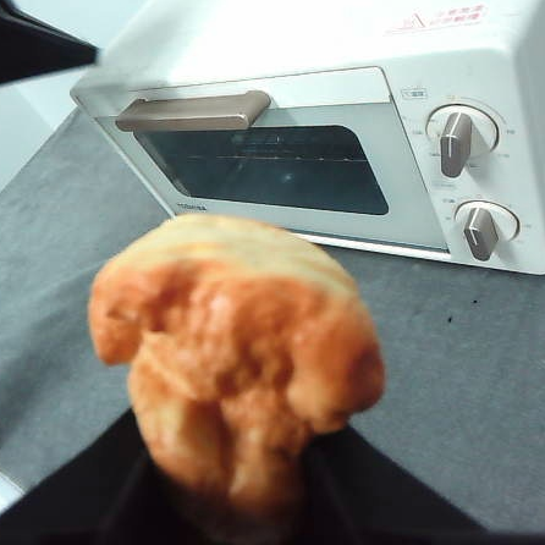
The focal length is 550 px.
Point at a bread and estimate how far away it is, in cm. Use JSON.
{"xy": [235, 350], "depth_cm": 7.9}
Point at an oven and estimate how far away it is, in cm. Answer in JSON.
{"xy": [351, 142], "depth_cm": 37.2}
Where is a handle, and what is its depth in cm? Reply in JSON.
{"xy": [193, 110], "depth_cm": 37.8}
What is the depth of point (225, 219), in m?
0.108
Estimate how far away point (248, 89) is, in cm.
35.6
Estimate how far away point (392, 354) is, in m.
0.403
